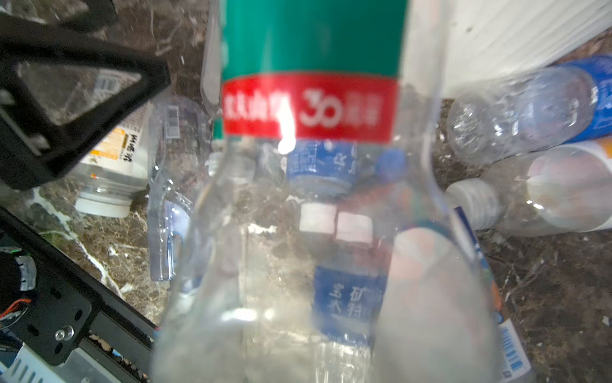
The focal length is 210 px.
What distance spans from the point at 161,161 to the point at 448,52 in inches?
10.03

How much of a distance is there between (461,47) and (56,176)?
269 millimetres

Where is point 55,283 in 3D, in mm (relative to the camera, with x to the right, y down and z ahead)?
(-266, 86, 230)

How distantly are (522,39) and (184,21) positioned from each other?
13.32 inches

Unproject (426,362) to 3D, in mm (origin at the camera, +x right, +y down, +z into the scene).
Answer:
(73, 90, 126)

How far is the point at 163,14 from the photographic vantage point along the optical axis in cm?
27.1

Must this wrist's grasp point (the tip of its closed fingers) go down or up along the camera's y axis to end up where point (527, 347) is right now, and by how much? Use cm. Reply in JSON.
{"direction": "down", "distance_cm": 7.7}

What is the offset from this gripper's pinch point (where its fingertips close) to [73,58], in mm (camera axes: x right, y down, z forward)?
(-98, -107, -2)

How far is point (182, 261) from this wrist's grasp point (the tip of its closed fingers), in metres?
0.133

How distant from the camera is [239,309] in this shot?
15.4cm

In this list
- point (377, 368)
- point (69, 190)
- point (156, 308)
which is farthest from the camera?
point (69, 190)

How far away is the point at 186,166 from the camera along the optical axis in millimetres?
190

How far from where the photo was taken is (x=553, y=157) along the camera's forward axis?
0.173 meters

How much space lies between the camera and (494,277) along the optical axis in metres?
0.205

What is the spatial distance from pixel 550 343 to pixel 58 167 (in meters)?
0.384

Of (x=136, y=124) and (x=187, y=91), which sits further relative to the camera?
(x=187, y=91)

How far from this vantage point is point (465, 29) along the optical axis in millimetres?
151

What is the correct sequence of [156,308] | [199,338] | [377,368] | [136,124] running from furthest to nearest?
[156,308] → [136,124] → [199,338] → [377,368]

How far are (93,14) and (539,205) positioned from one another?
365mm

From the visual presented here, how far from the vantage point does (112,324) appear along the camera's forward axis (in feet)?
0.753

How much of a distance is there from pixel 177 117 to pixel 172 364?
19.2cm

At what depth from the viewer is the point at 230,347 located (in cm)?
8.1

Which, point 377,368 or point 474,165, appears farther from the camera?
point 474,165

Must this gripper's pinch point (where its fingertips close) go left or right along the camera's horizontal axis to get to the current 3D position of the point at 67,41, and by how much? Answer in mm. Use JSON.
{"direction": "left", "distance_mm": 98}

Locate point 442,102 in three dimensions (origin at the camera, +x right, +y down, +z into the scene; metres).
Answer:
(0.147, -0.094, 0.227)

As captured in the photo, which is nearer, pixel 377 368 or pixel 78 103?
pixel 377 368

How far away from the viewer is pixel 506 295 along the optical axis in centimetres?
20.2
